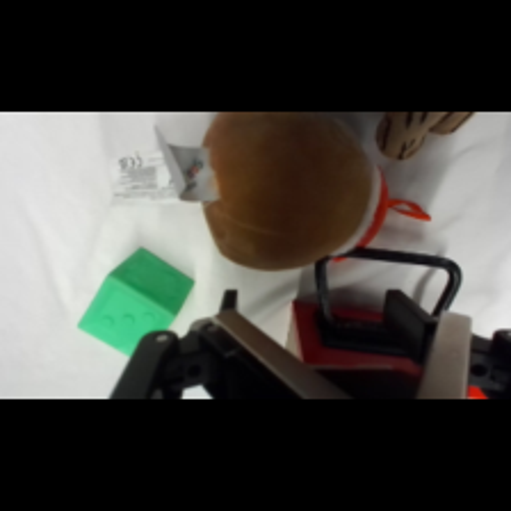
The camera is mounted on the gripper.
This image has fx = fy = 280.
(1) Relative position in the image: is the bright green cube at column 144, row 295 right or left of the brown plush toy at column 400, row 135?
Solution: left
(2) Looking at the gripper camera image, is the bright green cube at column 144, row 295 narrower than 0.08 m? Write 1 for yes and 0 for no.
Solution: 1
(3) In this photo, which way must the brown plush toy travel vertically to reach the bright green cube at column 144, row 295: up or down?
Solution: down
